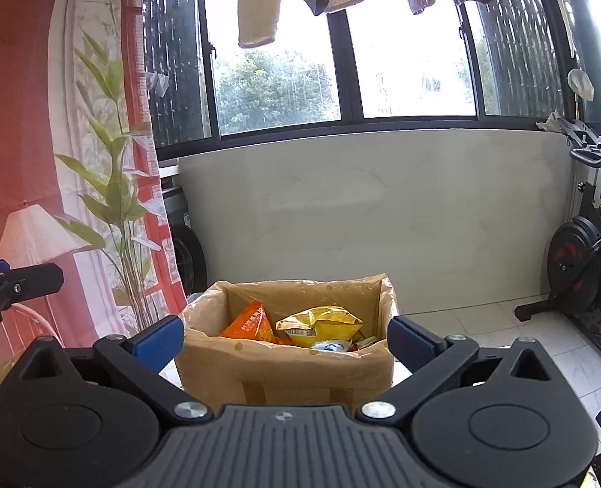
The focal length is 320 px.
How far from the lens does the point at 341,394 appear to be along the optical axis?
346 millimetres

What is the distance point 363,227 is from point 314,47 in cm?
98.4

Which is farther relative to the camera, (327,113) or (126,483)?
(327,113)

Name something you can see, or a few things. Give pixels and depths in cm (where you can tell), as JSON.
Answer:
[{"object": "cardboard box", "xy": [286, 368], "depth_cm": 34.7}, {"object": "exercise bike", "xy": [587, 274]}, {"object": "orange snack packet", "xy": [250, 321], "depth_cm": 48.6}, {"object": "yellow snack bag", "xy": [321, 321], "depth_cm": 45.4}]

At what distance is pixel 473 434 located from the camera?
46 mm

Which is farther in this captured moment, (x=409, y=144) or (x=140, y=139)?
(x=409, y=144)

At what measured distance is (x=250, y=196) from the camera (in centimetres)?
156.4

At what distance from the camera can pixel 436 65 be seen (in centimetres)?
142.5

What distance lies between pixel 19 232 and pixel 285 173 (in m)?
1.222

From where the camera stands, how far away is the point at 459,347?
8.1 centimetres

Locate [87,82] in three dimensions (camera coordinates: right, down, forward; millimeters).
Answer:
(-519, -400, 585)

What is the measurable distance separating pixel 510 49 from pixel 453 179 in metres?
1.002

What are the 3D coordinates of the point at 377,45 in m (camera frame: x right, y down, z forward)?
(0.421, -1.048, 1.428)

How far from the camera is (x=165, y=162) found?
151.7cm

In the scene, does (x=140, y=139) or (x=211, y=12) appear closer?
(x=140, y=139)

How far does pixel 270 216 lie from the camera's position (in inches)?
62.36

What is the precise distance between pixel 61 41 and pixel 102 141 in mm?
295

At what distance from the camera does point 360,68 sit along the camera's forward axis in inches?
58.20
